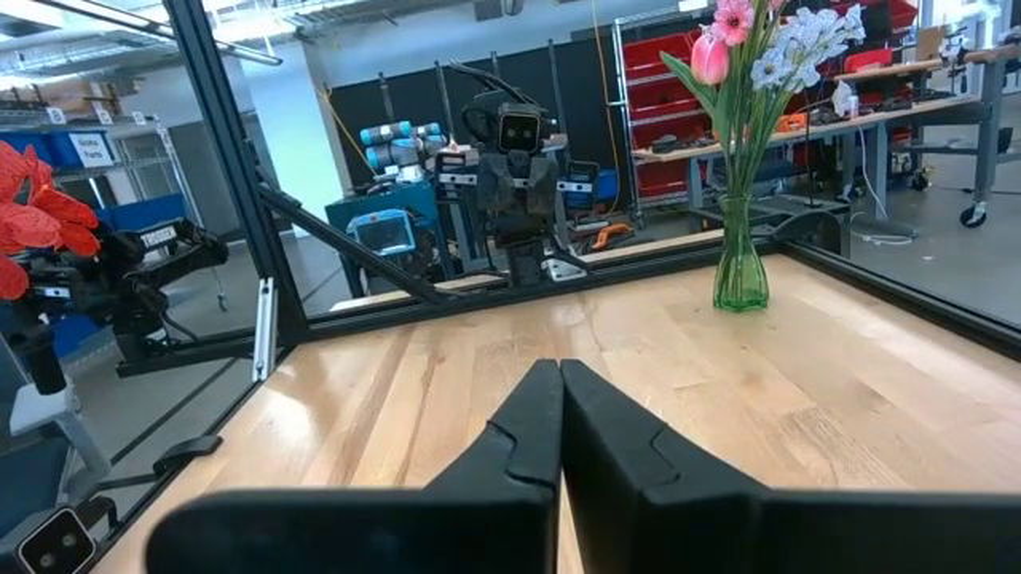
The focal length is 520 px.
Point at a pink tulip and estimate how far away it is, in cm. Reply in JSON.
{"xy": [710, 58], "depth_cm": 46.6}
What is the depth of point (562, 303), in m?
0.719
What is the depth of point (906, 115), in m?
2.922
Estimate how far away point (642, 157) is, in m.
3.792
